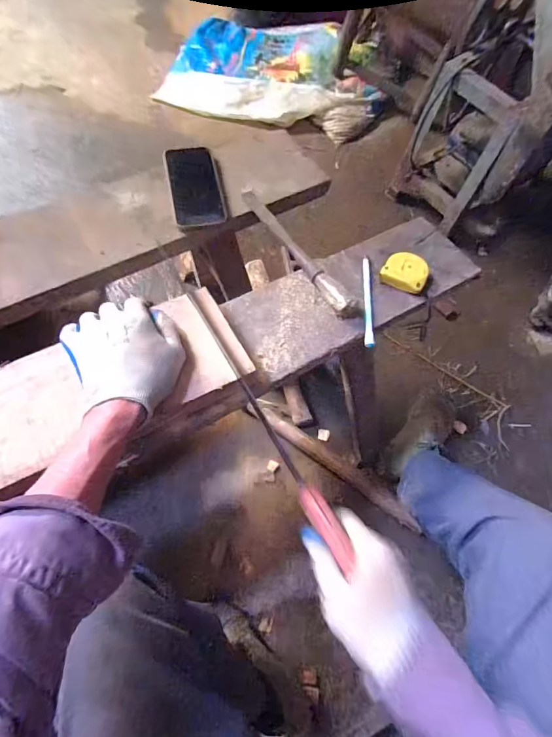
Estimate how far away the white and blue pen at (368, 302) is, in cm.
53.6
